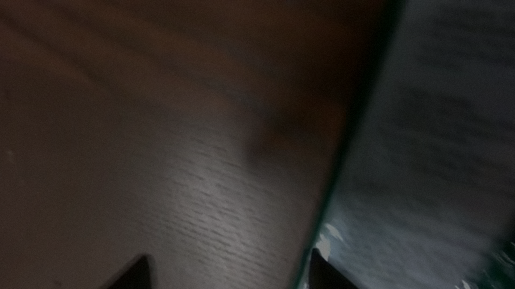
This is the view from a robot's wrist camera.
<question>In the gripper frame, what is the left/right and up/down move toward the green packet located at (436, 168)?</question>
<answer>right 78 mm / up 25 mm</answer>
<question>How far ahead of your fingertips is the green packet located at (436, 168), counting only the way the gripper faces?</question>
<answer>28 mm</answer>
